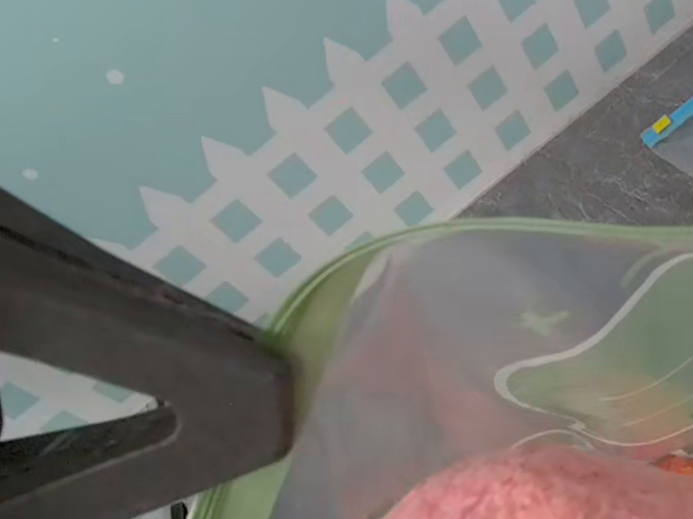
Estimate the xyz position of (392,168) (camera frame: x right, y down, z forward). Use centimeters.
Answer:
(4.9, -8.1, 69.3)

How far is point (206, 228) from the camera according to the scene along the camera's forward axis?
681 millimetres

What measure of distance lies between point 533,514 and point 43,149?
61.3 cm

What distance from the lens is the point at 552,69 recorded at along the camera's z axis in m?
0.659

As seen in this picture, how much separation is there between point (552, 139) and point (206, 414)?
64.4 cm

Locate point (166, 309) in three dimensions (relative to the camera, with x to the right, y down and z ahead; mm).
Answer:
(-25, 7, 117)

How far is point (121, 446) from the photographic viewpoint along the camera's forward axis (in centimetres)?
12.3

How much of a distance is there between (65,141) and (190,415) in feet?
1.816

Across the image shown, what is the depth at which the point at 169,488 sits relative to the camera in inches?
4.84

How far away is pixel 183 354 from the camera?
0.116 m

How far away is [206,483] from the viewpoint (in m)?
0.123

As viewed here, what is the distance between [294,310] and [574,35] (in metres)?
0.603

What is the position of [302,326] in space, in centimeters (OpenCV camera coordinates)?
(-0.6, 1.1, 12.5)

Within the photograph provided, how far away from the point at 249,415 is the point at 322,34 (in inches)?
21.50

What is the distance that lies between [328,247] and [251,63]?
0.168 meters

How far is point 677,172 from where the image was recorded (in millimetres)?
538

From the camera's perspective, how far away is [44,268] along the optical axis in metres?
0.115

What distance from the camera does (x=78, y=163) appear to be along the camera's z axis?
0.642 metres
